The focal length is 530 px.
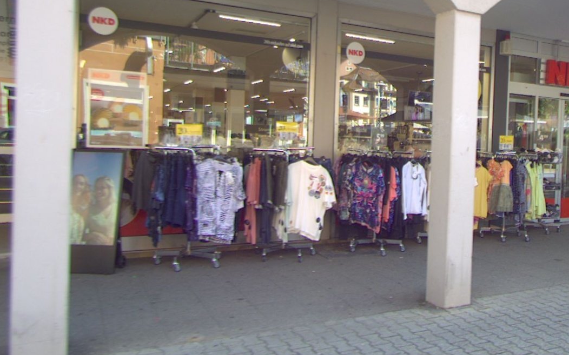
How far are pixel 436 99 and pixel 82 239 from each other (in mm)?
3861

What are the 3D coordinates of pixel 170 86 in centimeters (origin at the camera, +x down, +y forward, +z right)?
(-335, 2092, -428)

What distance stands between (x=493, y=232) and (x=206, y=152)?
4728 millimetres

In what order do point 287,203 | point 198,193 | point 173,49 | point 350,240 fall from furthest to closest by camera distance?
point 173,49 → point 350,240 → point 287,203 → point 198,193

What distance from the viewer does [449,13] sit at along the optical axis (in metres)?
4.58

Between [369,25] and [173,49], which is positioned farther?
[173,49]

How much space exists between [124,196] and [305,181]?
7.05 ft

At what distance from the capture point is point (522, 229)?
8.32 meters

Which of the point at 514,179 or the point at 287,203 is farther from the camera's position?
the point at 514,179

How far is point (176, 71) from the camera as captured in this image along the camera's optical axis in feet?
51.7

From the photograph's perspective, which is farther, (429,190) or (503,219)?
(503,219)

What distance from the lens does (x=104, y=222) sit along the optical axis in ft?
19.5

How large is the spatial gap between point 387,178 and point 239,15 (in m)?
3.01

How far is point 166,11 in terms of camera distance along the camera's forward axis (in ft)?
25.7

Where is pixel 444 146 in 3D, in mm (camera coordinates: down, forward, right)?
(-267, 4650, 1446)

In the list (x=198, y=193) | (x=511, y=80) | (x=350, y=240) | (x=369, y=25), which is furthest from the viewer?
(x=511, y=80)

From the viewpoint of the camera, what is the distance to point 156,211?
5.73 m

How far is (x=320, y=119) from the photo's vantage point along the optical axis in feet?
24.1

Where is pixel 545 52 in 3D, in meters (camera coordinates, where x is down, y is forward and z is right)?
(-2.17, 8.97, 4.69)

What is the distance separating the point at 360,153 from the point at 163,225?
2539 mm

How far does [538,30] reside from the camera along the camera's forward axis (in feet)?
28.1

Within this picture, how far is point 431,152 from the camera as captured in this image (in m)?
4.77

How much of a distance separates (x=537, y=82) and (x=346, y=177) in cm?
461
